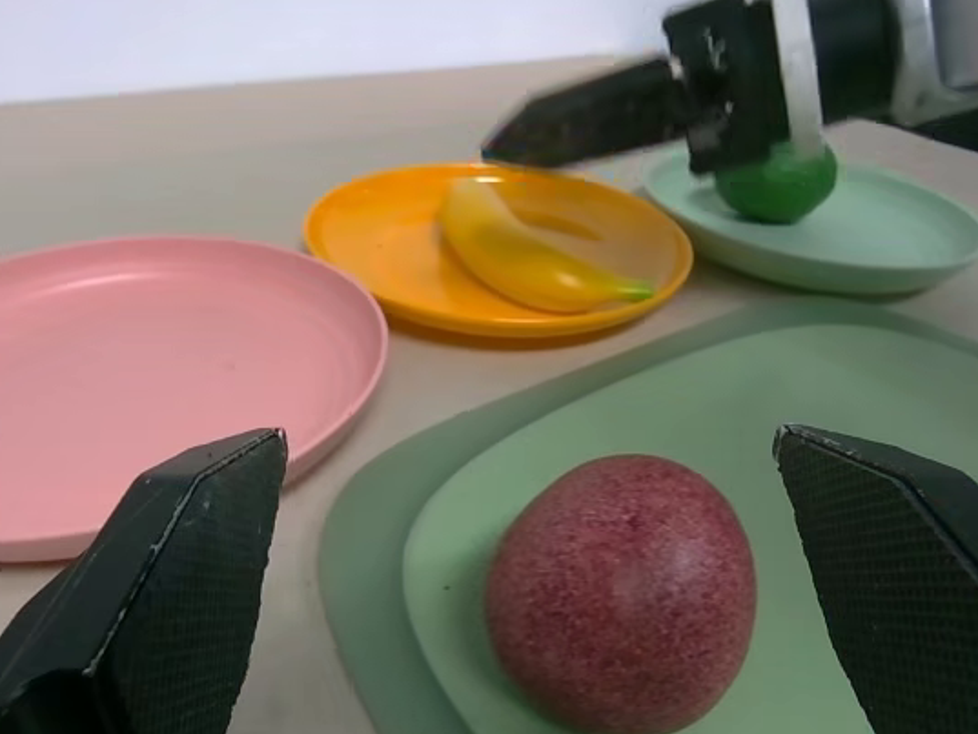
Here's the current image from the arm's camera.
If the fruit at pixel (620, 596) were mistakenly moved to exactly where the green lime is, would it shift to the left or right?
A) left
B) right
B
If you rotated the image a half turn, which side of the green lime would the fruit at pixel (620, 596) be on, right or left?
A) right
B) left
A
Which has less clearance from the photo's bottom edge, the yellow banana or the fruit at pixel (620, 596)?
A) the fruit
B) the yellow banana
A
